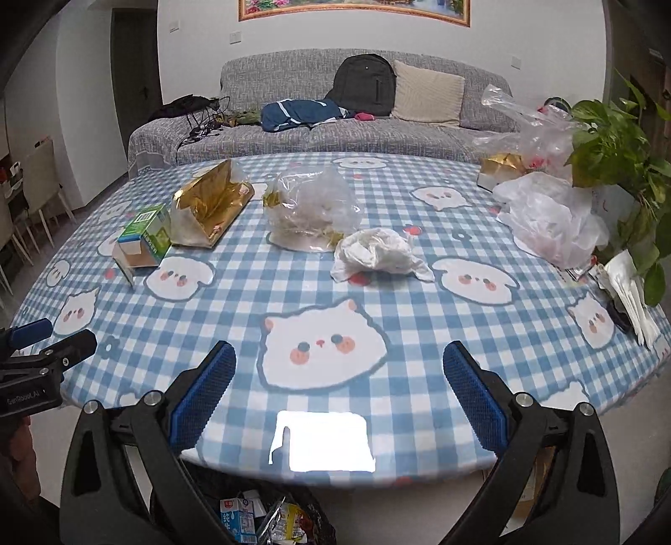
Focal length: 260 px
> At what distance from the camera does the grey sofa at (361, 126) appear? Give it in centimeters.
Approximately 99.2 centimeters
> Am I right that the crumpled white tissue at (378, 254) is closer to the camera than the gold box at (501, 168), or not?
Yep
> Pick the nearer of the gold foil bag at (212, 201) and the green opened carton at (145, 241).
The green opened carton
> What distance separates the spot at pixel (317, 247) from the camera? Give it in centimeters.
Approximately 29.1 centimeters
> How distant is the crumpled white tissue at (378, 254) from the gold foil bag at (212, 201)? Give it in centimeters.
Approximately 24.9 centimeters
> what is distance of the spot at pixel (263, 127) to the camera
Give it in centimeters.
Approximately 97.6 centimeters
